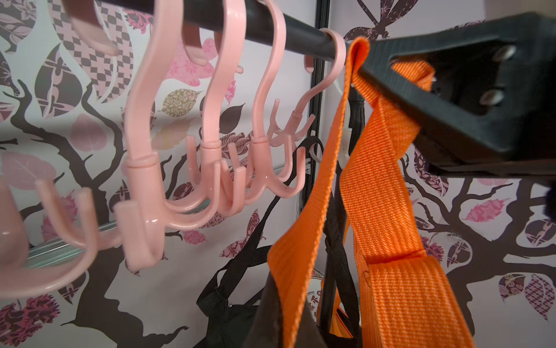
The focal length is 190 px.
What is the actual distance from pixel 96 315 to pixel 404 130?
603 mm

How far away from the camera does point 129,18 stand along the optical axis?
0.30 metres

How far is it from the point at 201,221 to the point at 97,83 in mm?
336

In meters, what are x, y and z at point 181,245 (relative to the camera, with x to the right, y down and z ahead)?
(-0.249, 0.186, 0.491)

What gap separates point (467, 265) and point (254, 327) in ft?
2.24

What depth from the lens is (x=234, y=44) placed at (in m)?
0.08

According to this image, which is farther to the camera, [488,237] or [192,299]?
[192,299]

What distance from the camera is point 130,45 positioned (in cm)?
31.0

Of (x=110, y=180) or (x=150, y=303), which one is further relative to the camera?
(x=150, y=303)

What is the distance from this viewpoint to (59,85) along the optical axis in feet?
0.89

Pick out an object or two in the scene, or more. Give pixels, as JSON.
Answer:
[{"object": "hooks", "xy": [210, 180]}, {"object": "strap", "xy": [301, 240]}]

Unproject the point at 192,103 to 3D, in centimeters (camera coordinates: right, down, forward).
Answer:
(-18.4, -12.6, 41.0)

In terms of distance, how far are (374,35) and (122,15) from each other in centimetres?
56.3

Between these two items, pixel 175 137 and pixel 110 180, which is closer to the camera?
pixel 110 180

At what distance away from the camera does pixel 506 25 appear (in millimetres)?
93

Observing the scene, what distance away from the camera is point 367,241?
0.11 m

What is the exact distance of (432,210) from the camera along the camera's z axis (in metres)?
0.53

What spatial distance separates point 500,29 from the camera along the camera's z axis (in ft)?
0.31
